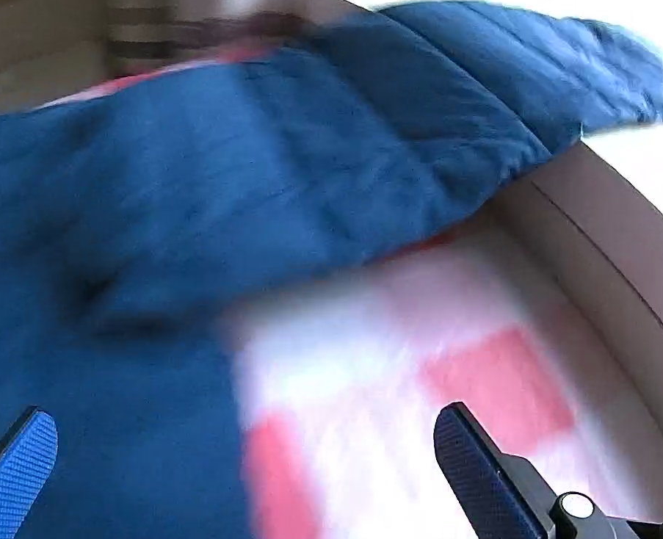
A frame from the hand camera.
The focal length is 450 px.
From the camera's point of view, which is nearer: the sleeve at [465, 93] or the point at [372, 496]? Tell me briefly. -> The point at [372, 496], I think.
which is deeper the point at [70, 440] or the point at [348, 125]
Tell me briefly. -> Probably the point at [348, 125].
how far away is the point at [296, 218] from the camera in this shot
Tell me briefly. -> Somewhere near 17.4cm.
The point at [474, 313] further away than the point at [112, 443]? -> Yep
how far away is the point at [454, 104] from the camera in this shot
Answer in a sentence. -> Its depth is about 21.3cm.
